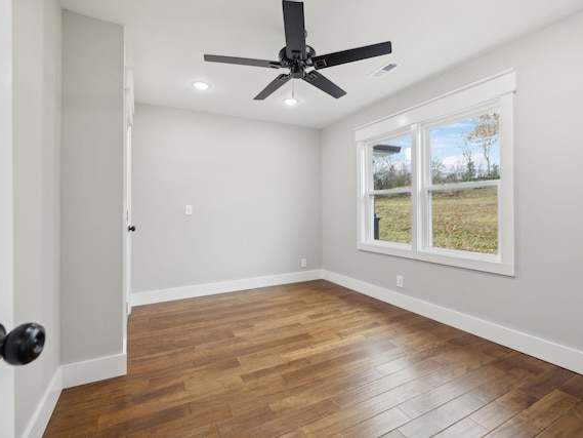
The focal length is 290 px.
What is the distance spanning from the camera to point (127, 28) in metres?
2.12

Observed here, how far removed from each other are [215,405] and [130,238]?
2333 millimetres

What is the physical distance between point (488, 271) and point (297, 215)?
8.82ft

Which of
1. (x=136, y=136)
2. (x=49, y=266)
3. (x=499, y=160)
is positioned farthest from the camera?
(x=136, y=136)

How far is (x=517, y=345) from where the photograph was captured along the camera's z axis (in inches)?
88.1

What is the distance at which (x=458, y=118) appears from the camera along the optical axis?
9.10ft

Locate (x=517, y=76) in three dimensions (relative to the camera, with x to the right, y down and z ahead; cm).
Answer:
(181, -114, 224)

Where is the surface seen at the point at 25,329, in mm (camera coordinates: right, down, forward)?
(-422, 176, 463)

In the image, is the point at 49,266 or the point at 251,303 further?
the point at 251,303

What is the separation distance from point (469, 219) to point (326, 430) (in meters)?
2.27

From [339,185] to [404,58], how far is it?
6.66ft

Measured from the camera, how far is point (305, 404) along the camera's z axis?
167 cm

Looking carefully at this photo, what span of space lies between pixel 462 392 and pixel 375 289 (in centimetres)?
189

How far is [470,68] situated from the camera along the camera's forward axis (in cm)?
255

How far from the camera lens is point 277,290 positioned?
4.01m

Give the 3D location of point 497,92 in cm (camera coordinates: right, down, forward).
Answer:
(173, -106, 236)

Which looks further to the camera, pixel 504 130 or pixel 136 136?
pixel 136 136

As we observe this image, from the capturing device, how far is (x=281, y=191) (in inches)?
173

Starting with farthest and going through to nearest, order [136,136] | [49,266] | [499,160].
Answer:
[136,136]
[499,160]
[49,266]

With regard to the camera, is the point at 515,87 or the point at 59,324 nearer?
the point at 59,324

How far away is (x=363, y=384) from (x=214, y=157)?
3206 millimetres

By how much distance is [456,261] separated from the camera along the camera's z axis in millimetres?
2695

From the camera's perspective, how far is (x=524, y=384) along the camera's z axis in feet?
5.96
